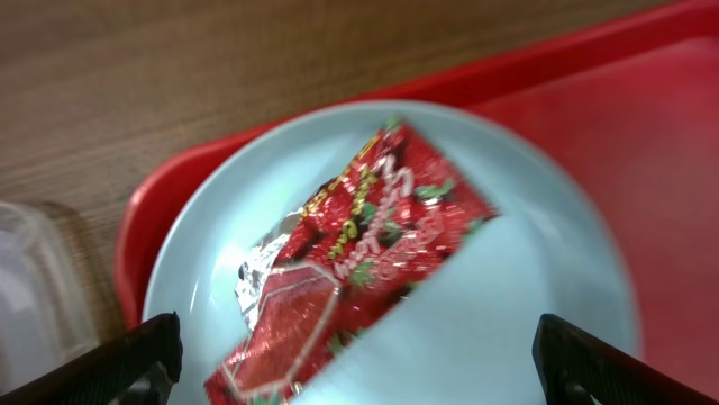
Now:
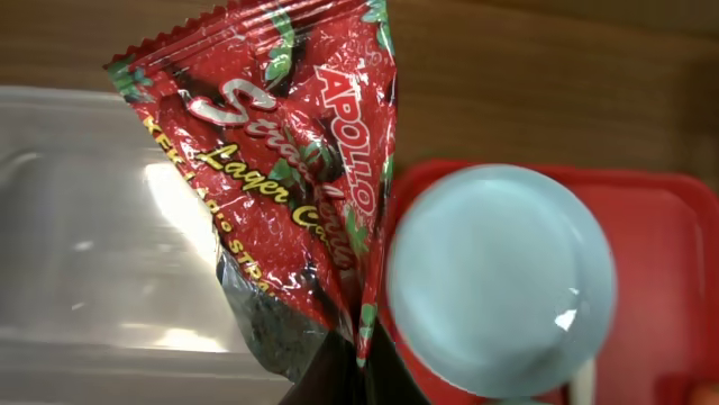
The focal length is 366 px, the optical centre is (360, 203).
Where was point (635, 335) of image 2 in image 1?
[681, 344]
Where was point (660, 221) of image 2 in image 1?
[671, 104]
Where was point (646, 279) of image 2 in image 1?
[674, 229]
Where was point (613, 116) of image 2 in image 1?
out of view
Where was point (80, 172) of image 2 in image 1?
out of view
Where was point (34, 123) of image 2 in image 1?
out of view
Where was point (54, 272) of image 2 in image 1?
out of view
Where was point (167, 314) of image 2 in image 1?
out of view
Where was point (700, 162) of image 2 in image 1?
out of view
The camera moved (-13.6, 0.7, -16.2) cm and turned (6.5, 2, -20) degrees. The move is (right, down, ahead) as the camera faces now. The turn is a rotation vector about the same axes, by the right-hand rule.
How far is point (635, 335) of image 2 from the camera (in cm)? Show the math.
Match in image 1: (681, 344)
Lens distortion: small
Without the rotation = (681, 344) rotated by (-6.5, -2, 20) degrees = (604, 495)
Parallax in y = 495 - 335 = 160 px
Pixels from centre = 495 - 203 = 292 px
Depth = (focal length * move down - pixels from centre * move ahead) / parallax = (366 * 0.7 - 292 * (-16.2)) / 160 = (256.2 - (-4730.4)) / 160 = 4986.6 / 160 = 31.2 cm
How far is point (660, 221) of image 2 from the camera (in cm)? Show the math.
Match in image 1: (671, 104)
Lens distortion: small
Without the rotation = (671, 104) rotated by (-6.5, -2, 20) degrees = (655, 254)
Parallax in y = 254 - 221 = 33 px
Pixels from centre = 254 - 203 = 51 px
Depth = (focal length * move down - pixels from centre * move ahead) / parallax = (366 * 0.7 - 51 * (-16.2)) / 33 = (256.2 - (-826.2)) / 33 = 1082.4 / 33 = 32.8 cm
